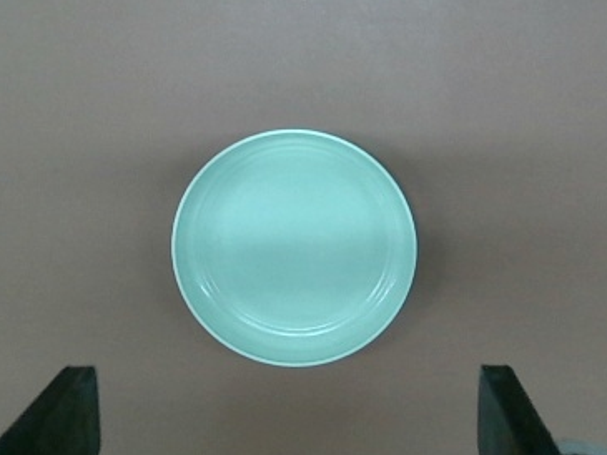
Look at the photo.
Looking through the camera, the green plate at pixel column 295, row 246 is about 0.544 m away.
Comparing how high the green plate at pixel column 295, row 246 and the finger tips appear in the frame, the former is higher.
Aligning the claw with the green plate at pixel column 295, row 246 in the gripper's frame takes 0.021 m left and 0.064 m down.
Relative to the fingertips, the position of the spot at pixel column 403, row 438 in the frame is lower.
